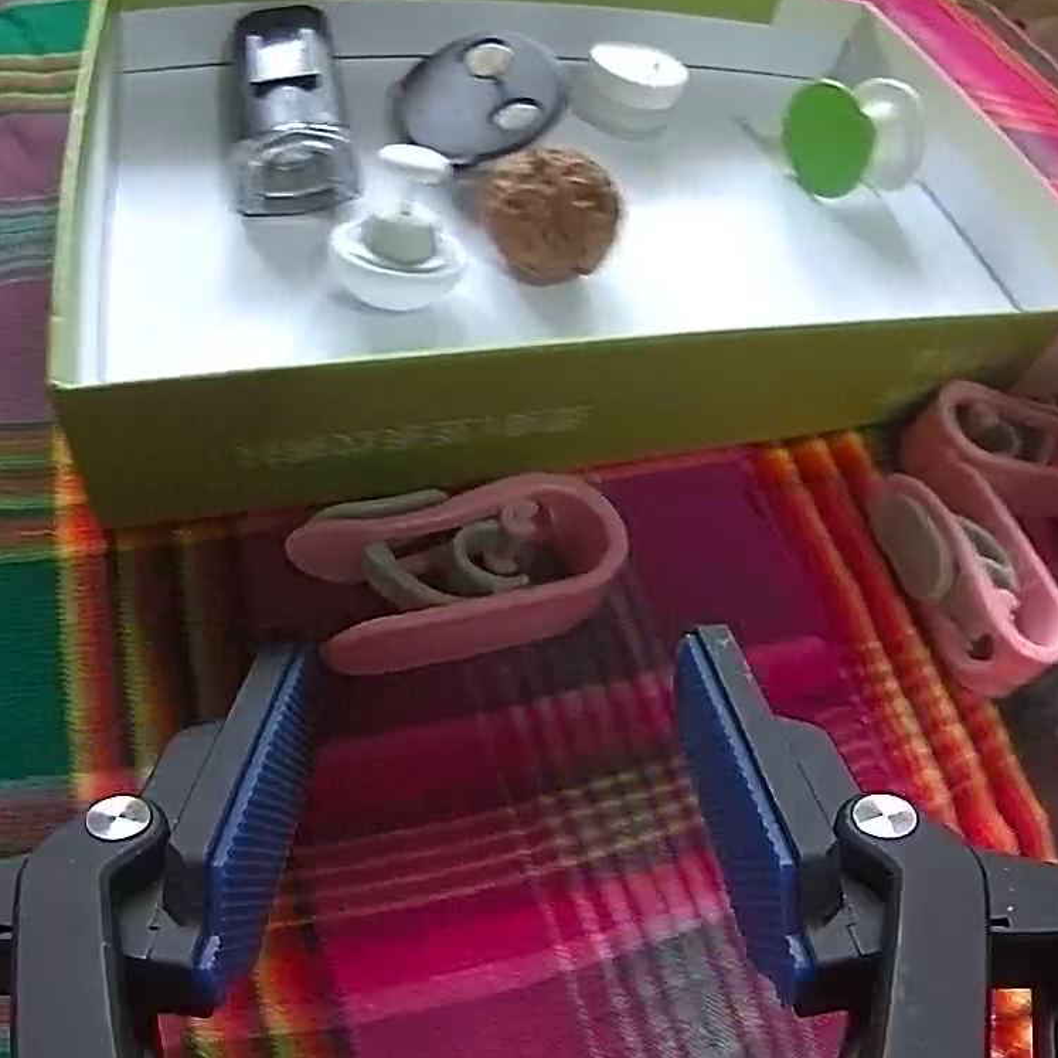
Query: If the photo were flipped vertically, which side would the green-capped spool be on, right or left?
Result: Right.
Query: Is there more horizontal room between the green-capped spool and the right edge of the photo than between it and the left edge?
Result: No.
